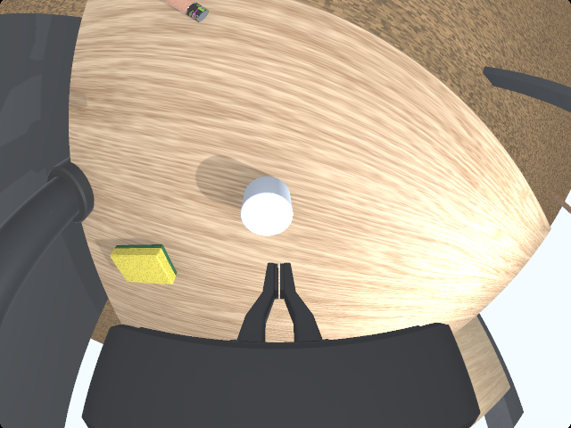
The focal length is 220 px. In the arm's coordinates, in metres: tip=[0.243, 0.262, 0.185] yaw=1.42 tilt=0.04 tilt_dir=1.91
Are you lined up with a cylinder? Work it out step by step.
Cylinder: at (267, 206)
Where the gripper would land: (275, 195)
Offset right in the picture ≈ -0.007 m
Offset up in the picture ≈ -0.011 m
Picture right, in the arm's axes = (cos(yaw), sin(yaw)) = (cos(1.42), sin(1.42)) = (0.150, 0.989)
Picture up, in the arm's axes = (-sin(yaw), cos(yaw)) = (-0.989, 0.150)
Move = offset right × picture right + offset up × picture up = -0.007 × (0.150, 0.989) + (-0.011) × (-0.989, 0.150) = (0.010, -0.009) m
Target = tip + move = (0.243, 0.262) + (0.010, -0.009) = (0.253, 0.253) m
Distance to move = √(0.010² + (-0.009)²) = 0.013 m
Lined up (within 0.02 m)? 0.013 < 0.02, so yes
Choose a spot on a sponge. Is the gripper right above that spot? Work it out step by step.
Sponge: at (144, 263)
Where the gripper would land: (275, 195)
Offset right in the picture ≈ -0.181 m
Offset up in the picture ≈ -0.106 m
Picture right, in the arm's axes = (cos(yaw), sin(yaw)) = (cos(1.42), sin(1.42)) = (0.150, 0.989)
Picture up, in the arm's axes = (-sin(yaw), cos(yaw)) = (-0.989, 0.150)
Move = offset right × picture right + offset up × picture up = -0.181 × (0.150, 0.989) + (-0.106) × (-0.989, 0.150) = (0.078, -0.195) m
Target = tip + move = (0.243, 0.262) + (0.078, -0.195) = (0.321, 0.067) m
Distance to move = √(0.078² + (-0.195)²) = 0.210 m
Lined up (within 0.02 m)? 0.210 ≥ 0.02, so no
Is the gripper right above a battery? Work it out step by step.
Battery: at (189, 8)
Where the gripper would land: (275, 195)
Offset right in the picture ≈ -0.073 m
Offset up in the picture ≈ 0.174 m
Picture right, in the arm's axes = (cos(yaw), sin(yaw)) = (cos(1.42), sin(1.42)) = (0.150, 0.989)
Picture up, in the arm's axes = (-sin(yaw), cos(yaw)) = (-0.989, 0.150)
Move = offset right × picture right + offset up × picture up = -0.073 × (0.150, 0.989) + 0.174 × (-0.989, 0.150) = (-0.183, -0.046) m
Target = tip + move = (0.243, 0.262) + (-0.183, -0.046) = (0.060, 0.216) m
Distance to move = √((-0.183)² + (-0.046)²) = 0.189 m
Lined up (within 0.02 m)? 0.189 ≥ 0.02, so no
